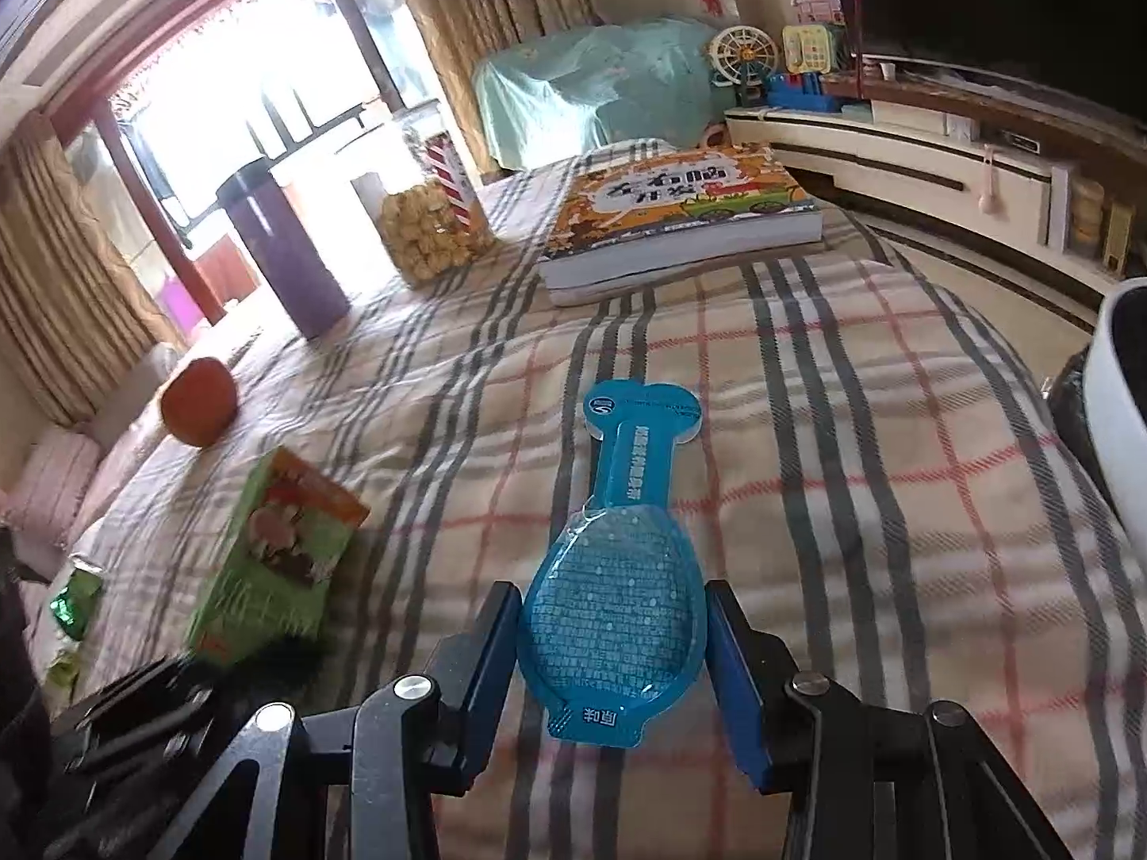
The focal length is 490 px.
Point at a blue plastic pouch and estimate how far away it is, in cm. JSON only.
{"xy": [611, 648], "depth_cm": 10.1}
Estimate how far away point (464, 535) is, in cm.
16.9
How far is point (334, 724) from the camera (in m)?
0.067
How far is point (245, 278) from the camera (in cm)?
260.0
